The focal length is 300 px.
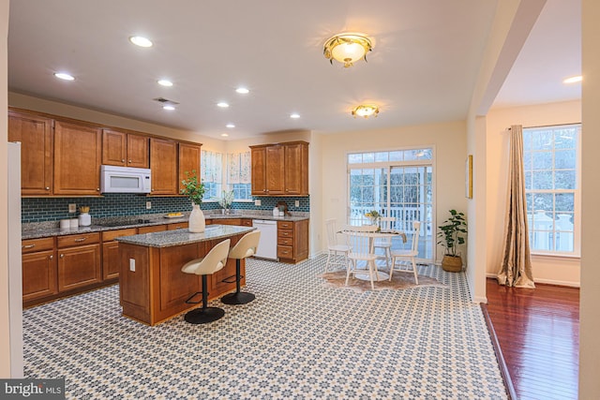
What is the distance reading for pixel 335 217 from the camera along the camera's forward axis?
652 cm

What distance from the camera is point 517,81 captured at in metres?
3.58

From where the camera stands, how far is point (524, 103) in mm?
4383

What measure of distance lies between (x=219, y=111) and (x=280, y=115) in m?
1.00

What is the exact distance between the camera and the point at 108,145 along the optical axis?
4.62 m

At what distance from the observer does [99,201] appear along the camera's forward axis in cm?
479

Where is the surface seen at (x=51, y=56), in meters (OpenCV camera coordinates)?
(-2.39, -1.38, 2.85)

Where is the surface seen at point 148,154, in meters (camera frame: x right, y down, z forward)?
(-2.68, -0.81, 5.25)

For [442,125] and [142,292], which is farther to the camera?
[442,125]

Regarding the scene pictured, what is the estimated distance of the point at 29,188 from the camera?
3.72m

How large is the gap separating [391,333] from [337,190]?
3927mm

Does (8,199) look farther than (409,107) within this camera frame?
No

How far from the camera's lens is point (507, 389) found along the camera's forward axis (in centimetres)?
209

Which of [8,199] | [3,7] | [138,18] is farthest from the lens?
[138,18]

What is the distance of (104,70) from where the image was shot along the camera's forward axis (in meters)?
3.16

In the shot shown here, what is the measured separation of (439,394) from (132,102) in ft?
16.1

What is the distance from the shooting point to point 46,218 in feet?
13.6

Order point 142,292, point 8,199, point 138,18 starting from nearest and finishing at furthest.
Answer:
point 8,199, point 138,18, point 142,292

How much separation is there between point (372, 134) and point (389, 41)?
366 cm

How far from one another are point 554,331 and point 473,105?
8.57ft

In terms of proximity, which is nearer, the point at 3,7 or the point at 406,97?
the point at 3,7

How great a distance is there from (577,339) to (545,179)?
2.63m

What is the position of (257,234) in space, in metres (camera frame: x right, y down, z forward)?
(-0.55, 0.45, 3.82)
